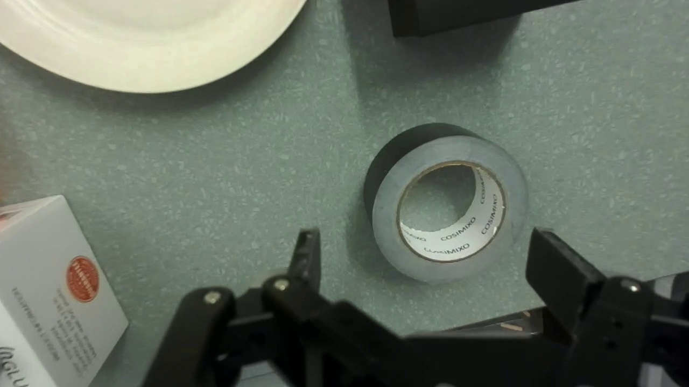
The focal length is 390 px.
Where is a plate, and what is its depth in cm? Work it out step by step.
Pixel: (132, 46)
Endpoints: (6, 46), (269, 46)
Size in pixels = 269 - 6 = 263 px
Physical size ≈ 16.7 cm
Depth = focal length × physical size / size in pixels = 390 × 16.7 / 263 = 24.8 cm
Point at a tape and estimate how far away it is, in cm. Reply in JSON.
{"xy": [438, 256], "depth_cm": 30.7}
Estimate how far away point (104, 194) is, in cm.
31.6
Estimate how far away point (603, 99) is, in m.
0.319
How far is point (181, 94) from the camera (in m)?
0.294
